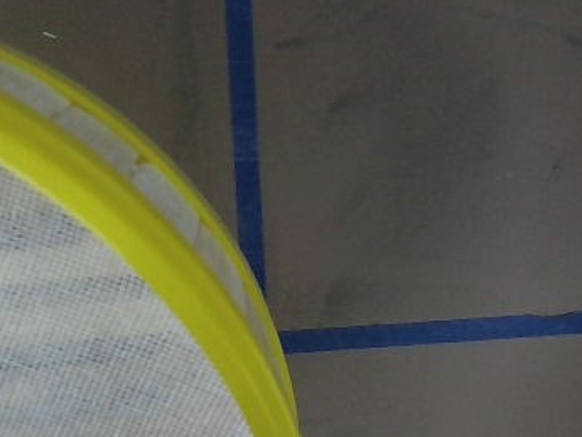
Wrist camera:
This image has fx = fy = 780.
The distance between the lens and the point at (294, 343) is 33 centimeters.
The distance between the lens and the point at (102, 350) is 17 centimeters.
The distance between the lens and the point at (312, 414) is 33 centimeters.
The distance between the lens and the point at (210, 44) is 30 centimeters.
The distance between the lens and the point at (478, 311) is 33 centimeters.
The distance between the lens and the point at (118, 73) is 30 centimeters.
